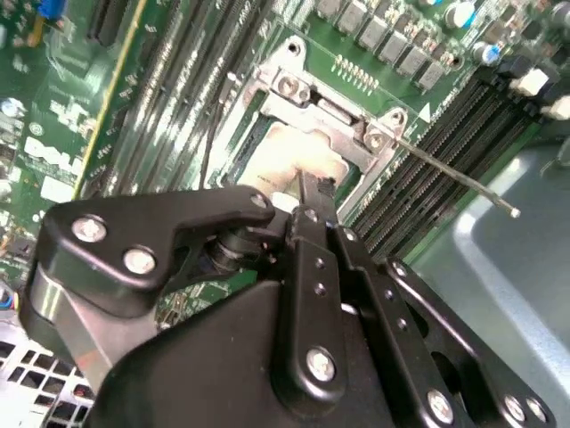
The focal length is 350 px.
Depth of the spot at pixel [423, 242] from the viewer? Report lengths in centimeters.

About 19.5 cm.

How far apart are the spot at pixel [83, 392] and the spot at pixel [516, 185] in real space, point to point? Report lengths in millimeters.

About 294 mm.

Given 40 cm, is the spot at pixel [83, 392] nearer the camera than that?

Yes.

